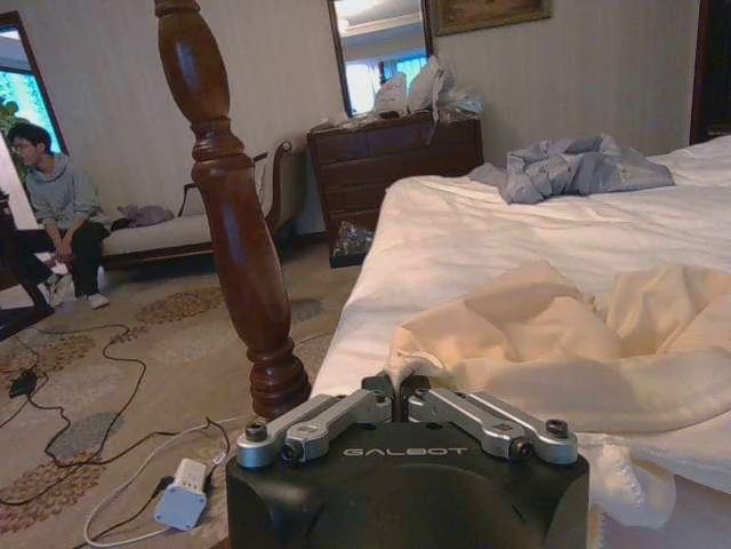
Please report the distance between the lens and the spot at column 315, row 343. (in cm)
198.9 cm
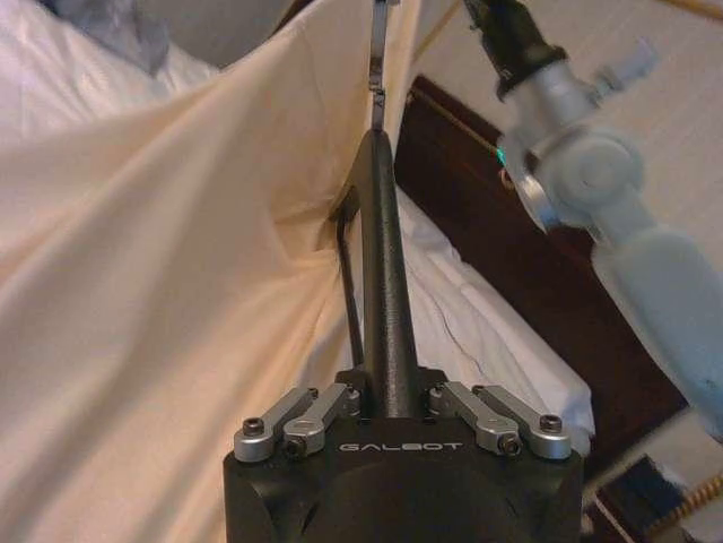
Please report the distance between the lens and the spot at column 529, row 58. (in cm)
40.0 cm
